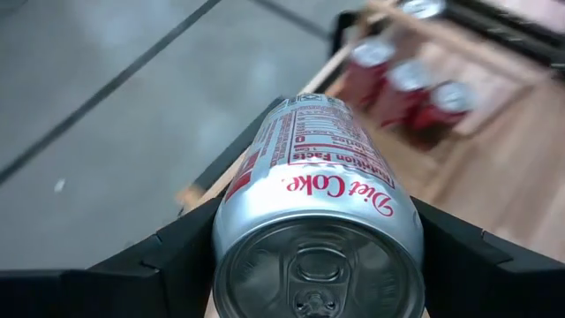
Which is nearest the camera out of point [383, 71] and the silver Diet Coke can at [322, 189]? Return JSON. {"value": "silver Diet Coke can at [322, 189]"}
